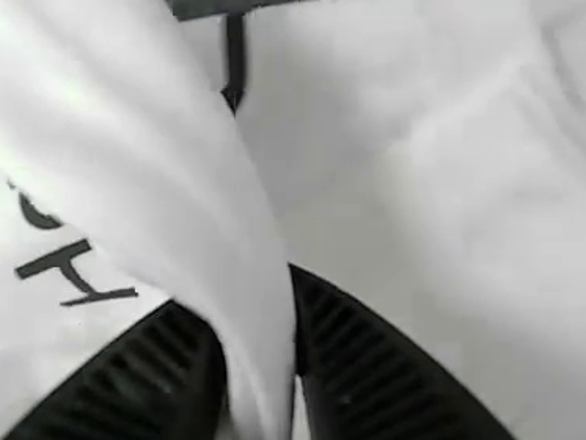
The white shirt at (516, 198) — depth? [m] Approx. 0.152 m.
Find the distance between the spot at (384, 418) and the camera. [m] Approx. 0.092 m.
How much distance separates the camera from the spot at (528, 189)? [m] Approx. 0.152 m.
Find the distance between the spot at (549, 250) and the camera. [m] Approx. 0.154 m.
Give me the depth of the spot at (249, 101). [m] Approx. 0.152 m.
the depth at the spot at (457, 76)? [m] Approx. 0.150 m.
